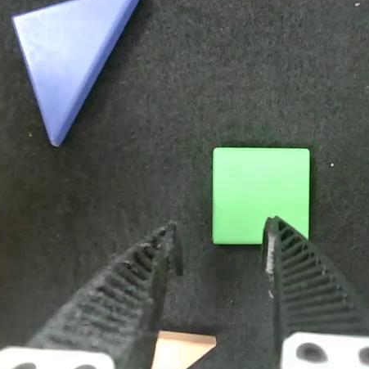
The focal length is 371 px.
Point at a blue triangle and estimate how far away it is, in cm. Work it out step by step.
Position in the image: (72, 47)
Edge pixels: (14, 24), (99, 70)
Span in the image = sqrt((99 - 14)^2 + (70 - 24)^2) = 97 px
True span: about 3.4 cm
Depth = focal length * true span / span in the image = 371 * 3.4 / 97 = 13.0 cm
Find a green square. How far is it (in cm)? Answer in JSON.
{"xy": [261, 196], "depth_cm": 13.7}
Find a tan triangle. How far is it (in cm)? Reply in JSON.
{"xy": [180, 354], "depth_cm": 13.9}
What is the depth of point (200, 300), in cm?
14.4
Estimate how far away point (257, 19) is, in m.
0.144
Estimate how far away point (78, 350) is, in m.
0.073
